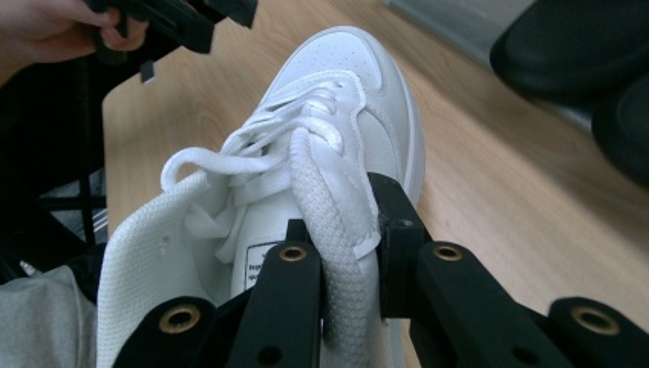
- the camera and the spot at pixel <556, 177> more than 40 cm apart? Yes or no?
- no
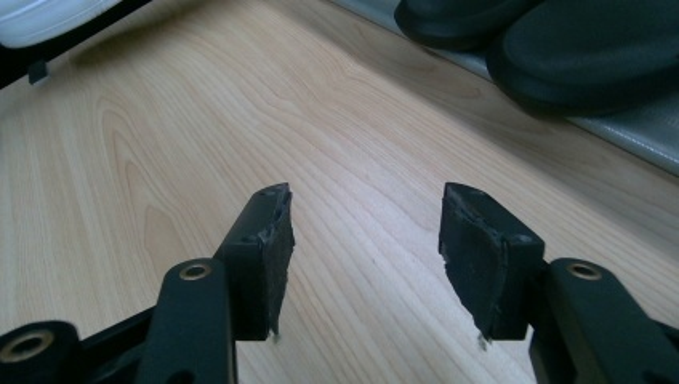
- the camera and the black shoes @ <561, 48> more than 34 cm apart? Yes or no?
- no
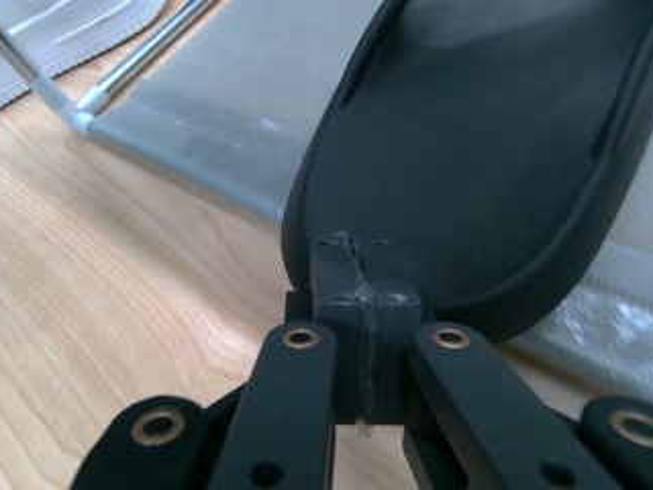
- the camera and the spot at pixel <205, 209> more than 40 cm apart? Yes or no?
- no
